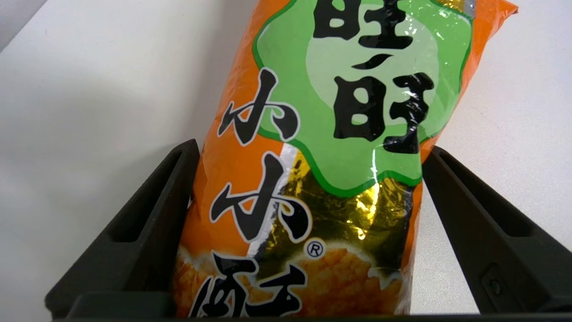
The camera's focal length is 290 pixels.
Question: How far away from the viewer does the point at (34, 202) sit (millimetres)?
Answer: 112 millimetres

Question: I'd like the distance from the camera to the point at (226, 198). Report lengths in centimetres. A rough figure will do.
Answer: 7 centimetres

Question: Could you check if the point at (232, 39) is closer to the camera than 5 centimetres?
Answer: nope

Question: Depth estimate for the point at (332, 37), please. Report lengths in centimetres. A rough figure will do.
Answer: 8 centimetres

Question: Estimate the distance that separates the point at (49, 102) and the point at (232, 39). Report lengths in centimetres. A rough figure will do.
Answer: 8 centimetres

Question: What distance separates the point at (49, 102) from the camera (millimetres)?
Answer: 118 millimetres

